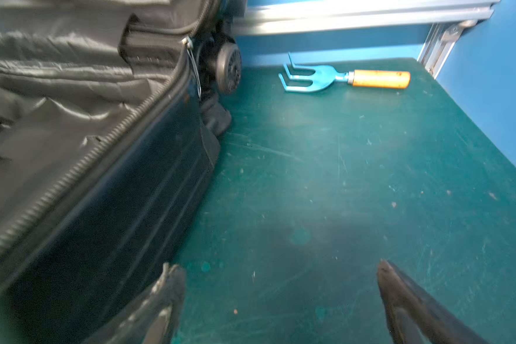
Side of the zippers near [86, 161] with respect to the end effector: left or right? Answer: Left.
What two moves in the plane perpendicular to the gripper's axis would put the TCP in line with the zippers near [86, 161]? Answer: 3.5 in to the left, then 2.0 in up.
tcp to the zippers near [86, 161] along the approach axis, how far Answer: ~0.9 in.
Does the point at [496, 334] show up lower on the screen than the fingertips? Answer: Yes.
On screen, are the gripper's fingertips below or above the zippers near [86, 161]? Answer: Below.
